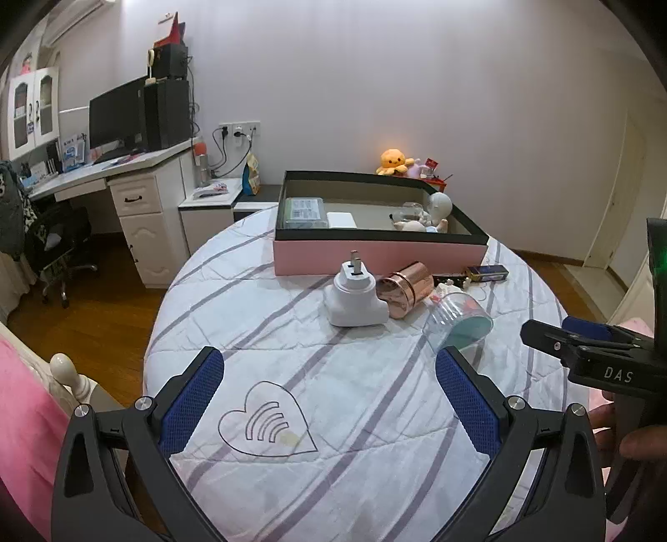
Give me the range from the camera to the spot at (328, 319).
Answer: 24.5 centimetres
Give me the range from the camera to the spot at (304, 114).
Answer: 122.6 centimetres
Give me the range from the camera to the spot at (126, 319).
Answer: 104.7 centimetres
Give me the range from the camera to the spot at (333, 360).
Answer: 20.9 centimetres
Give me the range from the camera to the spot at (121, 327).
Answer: 100.0 centimetres
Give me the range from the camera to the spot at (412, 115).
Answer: 123.1 centimetres
